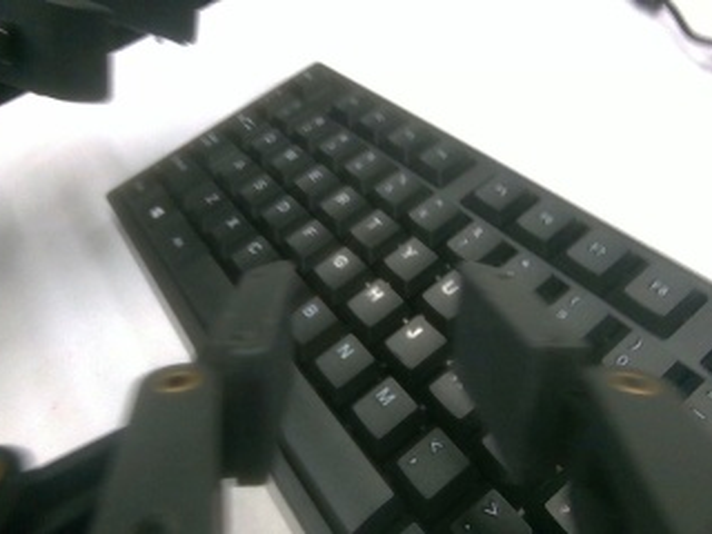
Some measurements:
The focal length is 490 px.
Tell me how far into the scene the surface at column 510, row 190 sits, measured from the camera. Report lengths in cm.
About 16.8 cm.

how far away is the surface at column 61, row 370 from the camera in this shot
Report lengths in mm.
About 183 mm.

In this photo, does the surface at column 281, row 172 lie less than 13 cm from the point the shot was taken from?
No.

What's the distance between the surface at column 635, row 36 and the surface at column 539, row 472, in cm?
About 25.6 cm.

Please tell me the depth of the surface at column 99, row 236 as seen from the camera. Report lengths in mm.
About 226 mm.

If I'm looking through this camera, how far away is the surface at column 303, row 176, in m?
About 0.193 m.

